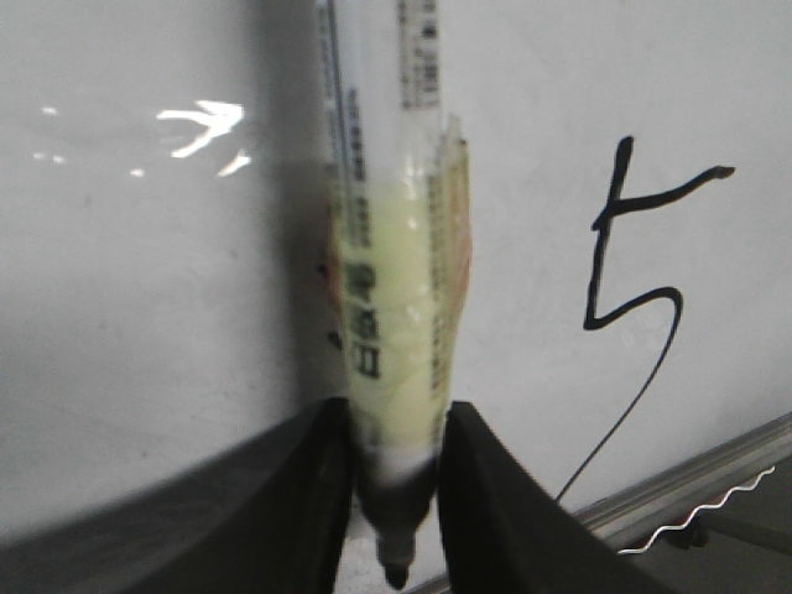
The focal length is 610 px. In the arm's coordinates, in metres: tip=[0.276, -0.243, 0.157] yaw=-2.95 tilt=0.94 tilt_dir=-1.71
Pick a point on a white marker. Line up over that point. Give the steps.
White marker: at (396, 285)
Going straight down, the gripper lands at: (394, 445)
Offset right in the picture ≈ -0.022 m
Offset up in the picture ≈ 0.007 m
Picture right, in the arm's axes = (cos(yaw), sin(yaw)) = (cos(-2.95), sin(-2.95)) = (-0.982, -0.190)
Picture up, in the arm's axes = (-sin(yaw), cos(yaw)) = (0.190, -0.982)
Move = offset right × picture right + offset up × picture up = -0.022 × (-0.982, -0.190) + 0.007 × (0.190, -0.982) = (0.023, -0.003) m
Target = tip + move = (0.276, -0.243) + (0.023, -0.003) = (0.299, -0.246) m
Distance to move = √(0.023² + (-0.003)²) = 0.023 m
Lined up before the move (within 0.02 m)? 0.023 ≥ 0.02, so no
